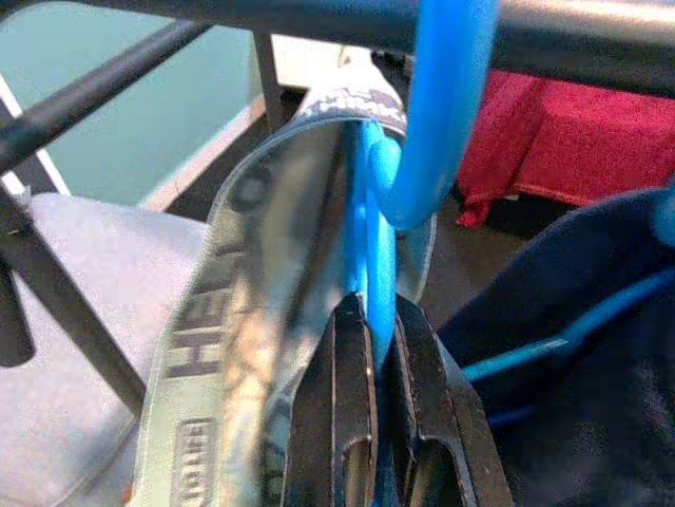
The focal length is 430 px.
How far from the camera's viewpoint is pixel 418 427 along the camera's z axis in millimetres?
66

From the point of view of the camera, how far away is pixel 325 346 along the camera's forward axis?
3.09 inches

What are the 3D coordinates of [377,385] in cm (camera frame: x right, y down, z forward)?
(0.8, 2.5, 8.0)

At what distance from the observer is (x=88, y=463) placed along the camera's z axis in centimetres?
60.7

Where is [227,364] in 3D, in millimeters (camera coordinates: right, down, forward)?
(-32, 33, 124)

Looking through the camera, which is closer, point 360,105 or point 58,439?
point 360,105

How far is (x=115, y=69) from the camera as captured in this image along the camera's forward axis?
0.852 feet

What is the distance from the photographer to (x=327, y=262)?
0.13 meters

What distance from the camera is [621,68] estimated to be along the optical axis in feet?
0.29

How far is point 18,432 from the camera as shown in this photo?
57.3 centimetres

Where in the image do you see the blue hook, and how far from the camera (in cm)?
(443, 117), 5.7 cm

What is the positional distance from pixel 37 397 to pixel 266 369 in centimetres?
64.8

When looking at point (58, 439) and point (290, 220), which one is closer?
point (290, 220)

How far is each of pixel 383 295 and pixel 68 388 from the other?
695 mm

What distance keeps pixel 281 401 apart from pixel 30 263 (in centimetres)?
17.2

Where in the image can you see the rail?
(265, 14)

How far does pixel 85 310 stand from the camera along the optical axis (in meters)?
0.26

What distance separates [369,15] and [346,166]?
0.140 feet
